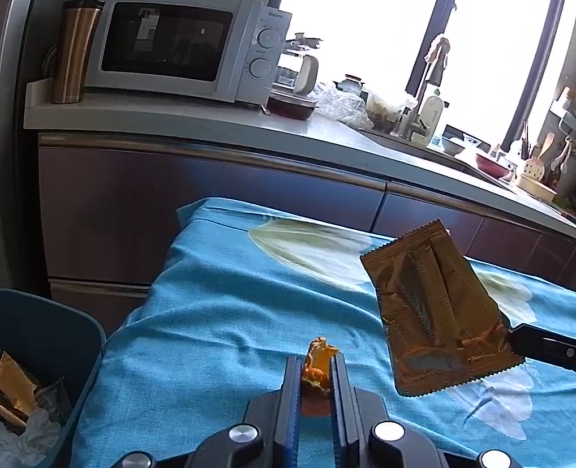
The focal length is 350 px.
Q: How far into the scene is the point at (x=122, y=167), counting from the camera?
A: 52.6 cm.
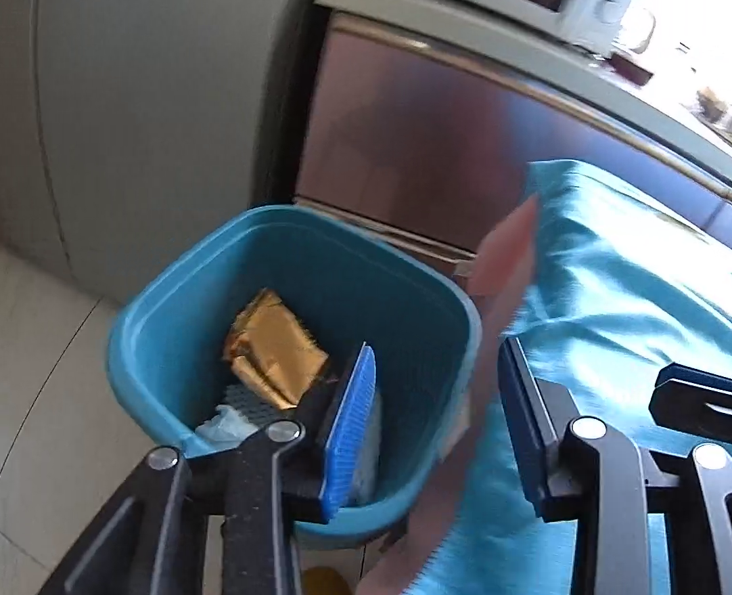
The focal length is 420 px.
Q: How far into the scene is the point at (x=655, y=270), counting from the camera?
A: 22.3 cm.
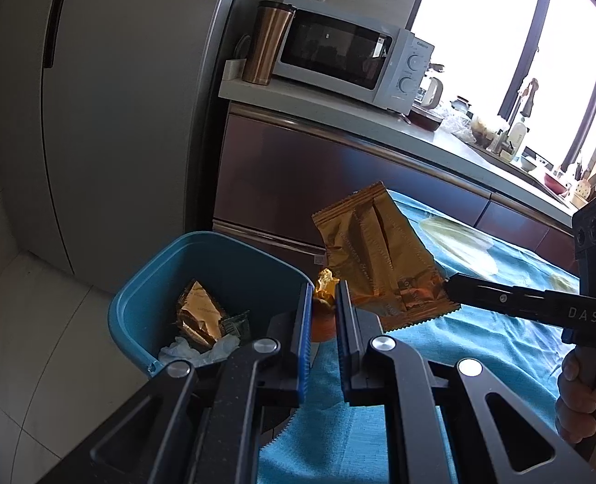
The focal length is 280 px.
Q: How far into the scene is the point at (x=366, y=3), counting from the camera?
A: 72.8 cm.
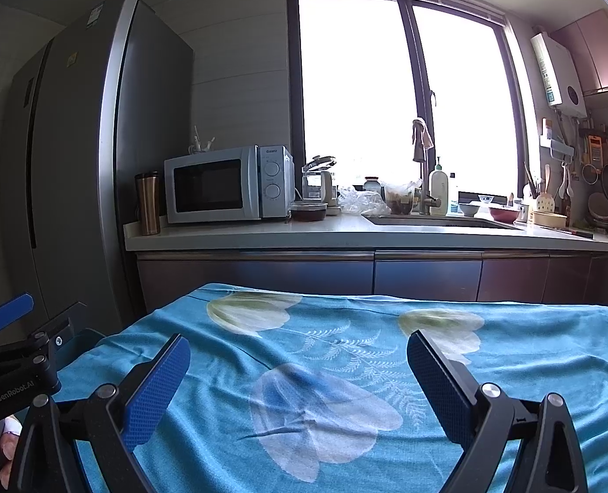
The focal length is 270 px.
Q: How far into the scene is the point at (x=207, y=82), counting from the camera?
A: 105.2 cm.
